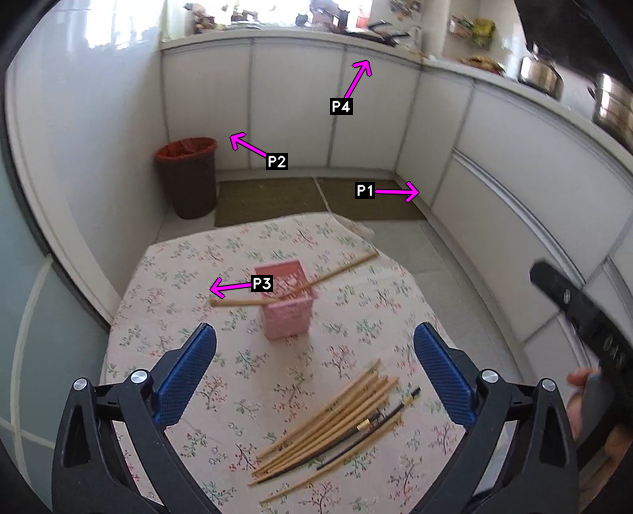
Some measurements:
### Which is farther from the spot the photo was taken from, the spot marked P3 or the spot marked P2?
spot marked P2

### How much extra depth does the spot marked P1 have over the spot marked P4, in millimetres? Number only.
329

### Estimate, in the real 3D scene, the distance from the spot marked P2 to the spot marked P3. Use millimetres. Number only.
877

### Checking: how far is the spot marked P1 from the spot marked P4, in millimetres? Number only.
706

